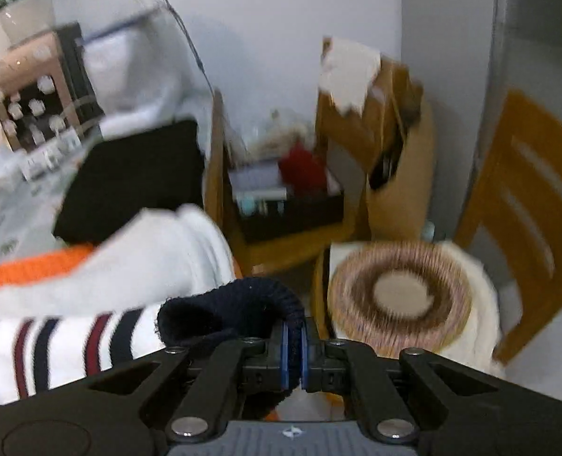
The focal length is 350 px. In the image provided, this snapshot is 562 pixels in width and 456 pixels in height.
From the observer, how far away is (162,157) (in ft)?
1.771

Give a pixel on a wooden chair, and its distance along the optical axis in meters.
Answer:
(549, 217), 0.505 meters

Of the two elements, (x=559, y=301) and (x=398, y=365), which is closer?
(x=398, y=365)

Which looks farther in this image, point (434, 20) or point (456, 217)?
point (456, 217)

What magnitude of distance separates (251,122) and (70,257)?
832 mm

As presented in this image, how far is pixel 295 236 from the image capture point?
1000mm

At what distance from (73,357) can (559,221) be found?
708mm

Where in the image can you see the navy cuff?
(233, 306)

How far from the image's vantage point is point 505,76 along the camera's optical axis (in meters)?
0.649

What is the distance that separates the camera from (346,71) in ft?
3.034

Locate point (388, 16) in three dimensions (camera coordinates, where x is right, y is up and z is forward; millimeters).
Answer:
(362, 731, 1008)

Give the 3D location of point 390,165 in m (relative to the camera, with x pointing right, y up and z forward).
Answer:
(0.251, 0.146, 0.778)

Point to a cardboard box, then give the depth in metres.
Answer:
(404, 188), 0.777 metres

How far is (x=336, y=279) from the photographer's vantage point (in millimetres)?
830

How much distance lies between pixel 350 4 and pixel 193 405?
1215 mm

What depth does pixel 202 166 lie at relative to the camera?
0.588m

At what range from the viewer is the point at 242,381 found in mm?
85

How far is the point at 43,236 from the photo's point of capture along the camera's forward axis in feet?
1.823

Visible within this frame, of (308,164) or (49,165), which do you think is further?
(308,164)

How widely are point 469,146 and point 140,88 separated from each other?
0.873 meters
